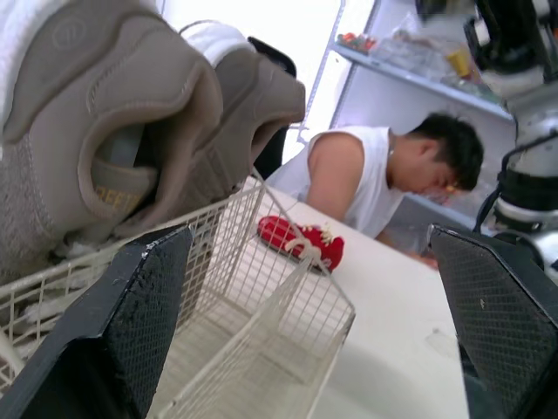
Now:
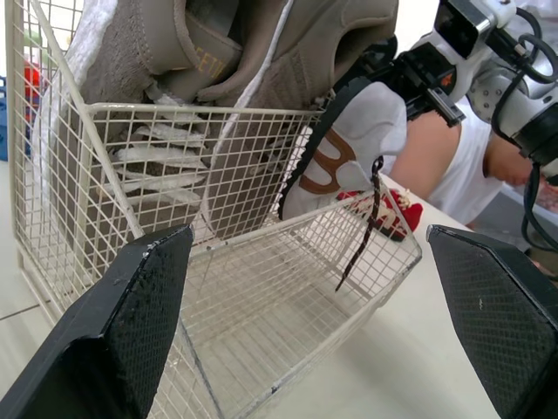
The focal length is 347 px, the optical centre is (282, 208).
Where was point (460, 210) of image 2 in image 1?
[373, 222]
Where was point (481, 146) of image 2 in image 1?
[383, 163]
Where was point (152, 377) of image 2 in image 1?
on the gripper
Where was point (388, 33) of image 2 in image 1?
[299, 121]
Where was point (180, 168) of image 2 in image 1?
hidden
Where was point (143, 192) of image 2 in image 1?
hidden
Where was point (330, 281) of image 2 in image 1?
[272, 341]
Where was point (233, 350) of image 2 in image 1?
out of view
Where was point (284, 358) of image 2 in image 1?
out of view
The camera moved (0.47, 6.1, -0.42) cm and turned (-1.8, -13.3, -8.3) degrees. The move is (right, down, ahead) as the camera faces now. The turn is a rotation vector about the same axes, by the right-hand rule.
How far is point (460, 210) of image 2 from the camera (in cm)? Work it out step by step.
In image 1: (373, 222)
Lens distortion: small
Corrected for the turn = (373, 222) rotated by (1.8, 13.3, 8.3) degrees = (463, 232)
Disparity in y = 232 − 210 = 22 px
Pixels from centre = 232 − 208 = 24 px
Depth = (focal length × move down − pixels from centre × move ahead) / disparity = (347 × 6.1 − 24 × (-0.42)) / 22 = (2116.7 − (-10.08)) / 22 = 2126.78 / 22 = 96.7 cm
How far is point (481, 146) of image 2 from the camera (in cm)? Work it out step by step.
In image 1: (383, 163)
Lens distortion: small
Corrected for the turn = (383, 163) rotated by (1.8, 13.3, 8.3) degrees = (486, 170)
Disparity in y = 170 − 146 = 24 px
Pixels from centre = 170 − 208 = -38 px
Depth = (focal length × move down − pixels from centre × move ahead) / disparity = (347 × 6.1 − (-38) × (-0.42)) / 24 = (2116.7 − 15.96) / 24 = 2100.74 / 24 = 87.5 cm
